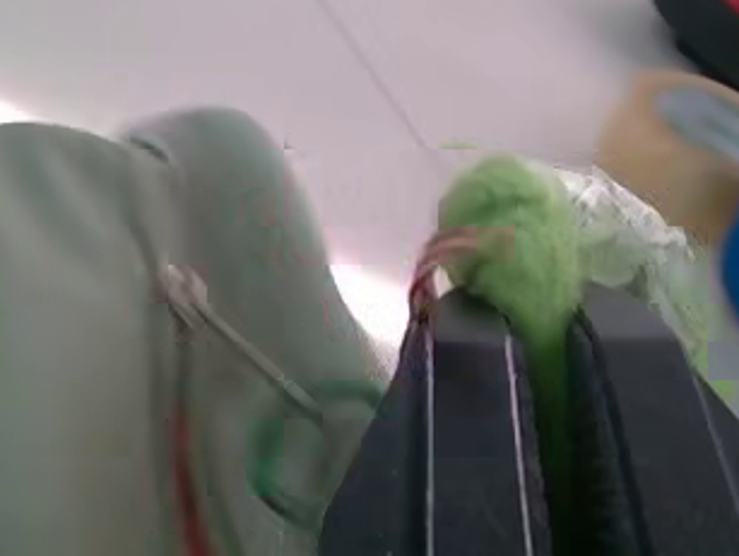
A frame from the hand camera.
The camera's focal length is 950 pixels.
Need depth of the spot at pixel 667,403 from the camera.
About 7.0 cm.
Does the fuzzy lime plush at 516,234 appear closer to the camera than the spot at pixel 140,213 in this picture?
Yes.
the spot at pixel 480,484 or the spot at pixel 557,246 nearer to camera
The spot at pixel 480,484.
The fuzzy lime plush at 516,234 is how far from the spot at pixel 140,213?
About 9.5 cm.
